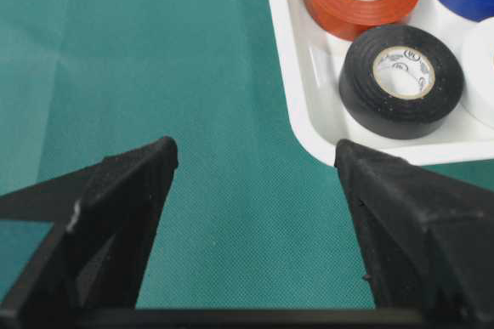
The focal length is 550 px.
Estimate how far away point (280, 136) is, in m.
0.32
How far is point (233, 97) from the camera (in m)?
0.33
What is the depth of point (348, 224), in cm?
29.8
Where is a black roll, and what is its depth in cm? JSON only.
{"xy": [392, 48], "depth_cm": 33.4}
